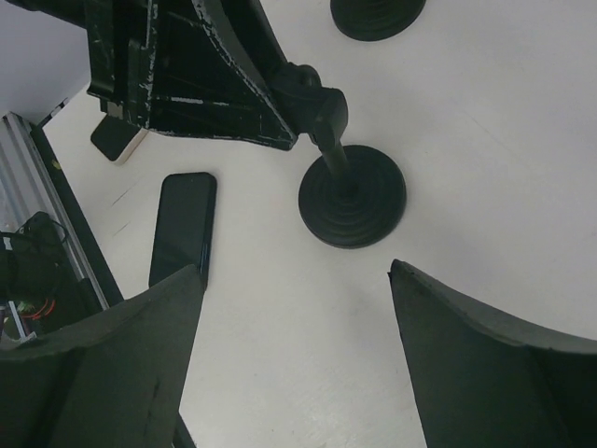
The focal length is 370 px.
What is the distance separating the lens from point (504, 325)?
82 mm

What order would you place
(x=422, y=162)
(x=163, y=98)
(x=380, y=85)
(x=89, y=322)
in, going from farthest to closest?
(x=380, y=85)
(x=422, y=162)
(x=163, y=98)
(x=89, y=322)

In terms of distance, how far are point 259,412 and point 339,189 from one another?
0.24 meters

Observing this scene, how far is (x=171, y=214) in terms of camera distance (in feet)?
1.47

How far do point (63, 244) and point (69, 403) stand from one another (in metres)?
0.52

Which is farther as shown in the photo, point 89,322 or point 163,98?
point 163,98

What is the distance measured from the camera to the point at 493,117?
365 mm

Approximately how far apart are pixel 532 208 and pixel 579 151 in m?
0.07

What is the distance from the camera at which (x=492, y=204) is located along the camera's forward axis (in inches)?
13.73

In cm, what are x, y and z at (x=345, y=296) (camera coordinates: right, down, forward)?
(4.7, 6.9, 37.4)

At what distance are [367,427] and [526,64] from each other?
39.1 centimetres

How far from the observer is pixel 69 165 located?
537 mm

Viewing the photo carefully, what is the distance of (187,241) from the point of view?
1.420 ft

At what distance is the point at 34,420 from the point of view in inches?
2.35

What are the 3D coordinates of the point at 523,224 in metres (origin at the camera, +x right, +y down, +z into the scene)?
(0.209, -0.004, 0.337)

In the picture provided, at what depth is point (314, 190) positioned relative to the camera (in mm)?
393

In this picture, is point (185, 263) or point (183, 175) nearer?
point (185, 263)

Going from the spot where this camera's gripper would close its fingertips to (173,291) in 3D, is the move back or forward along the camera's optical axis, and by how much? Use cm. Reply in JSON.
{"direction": "back", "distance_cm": 3.1}

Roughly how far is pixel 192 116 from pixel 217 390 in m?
0.32

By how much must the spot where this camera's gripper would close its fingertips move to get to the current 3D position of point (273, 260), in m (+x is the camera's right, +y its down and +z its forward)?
(-0.027, 0.018, 0.256)

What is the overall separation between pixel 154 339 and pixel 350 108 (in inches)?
14.52

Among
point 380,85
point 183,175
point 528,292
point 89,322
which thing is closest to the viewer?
point 89,322

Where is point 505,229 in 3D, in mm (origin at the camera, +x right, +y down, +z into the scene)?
(194, 0, 341)

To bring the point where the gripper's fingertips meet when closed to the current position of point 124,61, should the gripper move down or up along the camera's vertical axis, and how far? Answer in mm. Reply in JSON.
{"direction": "up", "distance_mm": 91}

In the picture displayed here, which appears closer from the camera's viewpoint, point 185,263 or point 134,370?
point 134,370

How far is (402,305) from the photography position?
0.13m

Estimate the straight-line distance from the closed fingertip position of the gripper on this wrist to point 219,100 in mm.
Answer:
97
